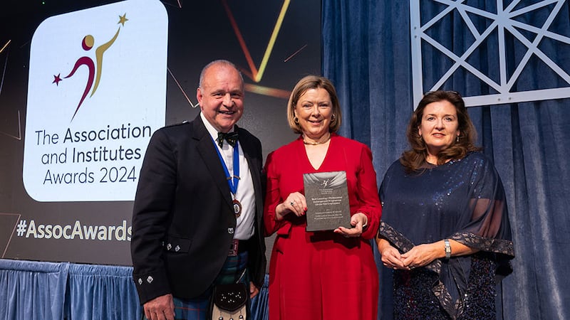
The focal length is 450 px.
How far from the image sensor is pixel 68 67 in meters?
4.01

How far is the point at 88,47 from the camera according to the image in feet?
12.9

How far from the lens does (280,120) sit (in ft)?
10.6

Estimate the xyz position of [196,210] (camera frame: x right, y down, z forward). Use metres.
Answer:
(-0.37, 0.21, 1.92)

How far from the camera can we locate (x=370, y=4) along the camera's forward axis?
10.1 ft

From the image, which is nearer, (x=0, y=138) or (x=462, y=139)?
(x=462, y=139)

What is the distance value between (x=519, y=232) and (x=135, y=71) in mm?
3019

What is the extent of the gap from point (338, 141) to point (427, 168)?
1.40 ft

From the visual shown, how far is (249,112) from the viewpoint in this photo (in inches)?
131

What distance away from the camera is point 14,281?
153 inches

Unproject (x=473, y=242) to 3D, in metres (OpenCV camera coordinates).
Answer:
(0.77, 0.34, 1.87)

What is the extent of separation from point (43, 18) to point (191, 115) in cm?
192

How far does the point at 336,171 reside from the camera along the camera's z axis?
2.01m

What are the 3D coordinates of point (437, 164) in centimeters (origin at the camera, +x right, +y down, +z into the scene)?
(71, 2, 210)

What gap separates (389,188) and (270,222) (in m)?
0.59

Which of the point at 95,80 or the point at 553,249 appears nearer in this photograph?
the point at 553,249

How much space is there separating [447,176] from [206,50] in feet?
7.28

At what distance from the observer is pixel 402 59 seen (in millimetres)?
2973

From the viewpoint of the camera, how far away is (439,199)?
1985 mm

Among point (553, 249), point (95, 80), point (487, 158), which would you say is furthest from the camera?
point (95, 80)

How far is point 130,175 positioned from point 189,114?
2.24ft

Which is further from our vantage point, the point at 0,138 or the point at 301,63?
the point at 0,138

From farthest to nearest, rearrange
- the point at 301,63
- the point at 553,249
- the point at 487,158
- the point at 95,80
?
the point at 95,80, the point at 301,63, the point at 553,249, the point at 487,158
